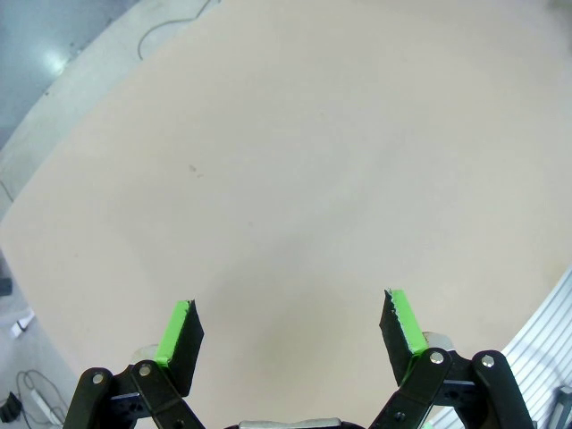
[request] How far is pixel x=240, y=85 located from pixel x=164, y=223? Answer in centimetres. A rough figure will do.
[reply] Somewhere around 19 centimetres.
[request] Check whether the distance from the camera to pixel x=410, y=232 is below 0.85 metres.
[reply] Yes
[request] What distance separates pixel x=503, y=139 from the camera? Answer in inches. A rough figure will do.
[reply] 14 inches or so.
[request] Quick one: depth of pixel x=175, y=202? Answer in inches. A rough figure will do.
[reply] The depth is 14 inches.
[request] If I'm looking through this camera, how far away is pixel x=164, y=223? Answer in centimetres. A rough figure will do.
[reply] Approximately 36 centimetres.
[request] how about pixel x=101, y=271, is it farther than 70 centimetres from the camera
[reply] No
